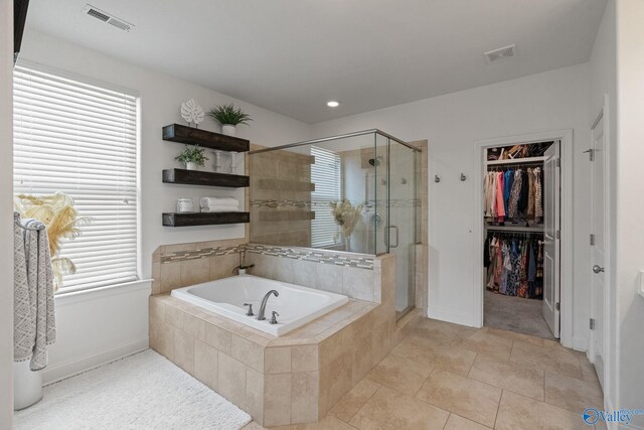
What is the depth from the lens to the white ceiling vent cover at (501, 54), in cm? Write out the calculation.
Edges: (485, 58), (515, 49)
Physical size across the view ~ 26.6 cm
Size in the image = sqrt((515 - 485)**2 + (58 - 49)**2) = 31 px
Focal length ~ 300 px
Depth = focal length * physical size / size in the image = 300 * 26.6 / 31 = 257.4 cm
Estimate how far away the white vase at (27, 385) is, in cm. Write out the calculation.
Edges: (26, 360), (26, 408)
Physical size across the view ~ 32.0 cm
Size in the image = 408 - 360 = 48 px
Depth = focal length * physical size / size in the image = 300 * 32.0 / 48 = 200.0 cm
